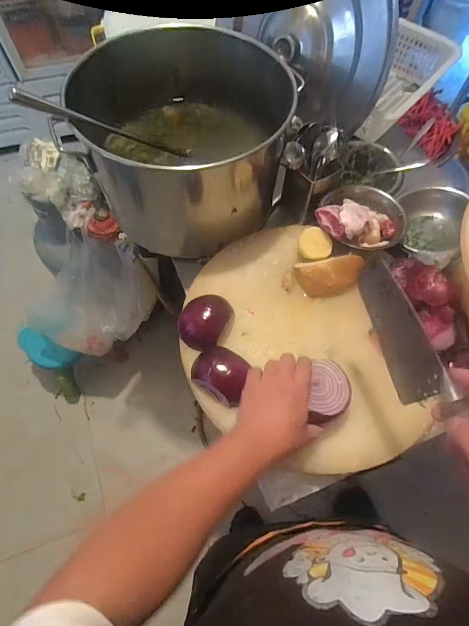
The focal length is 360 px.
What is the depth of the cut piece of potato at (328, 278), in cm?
57.0
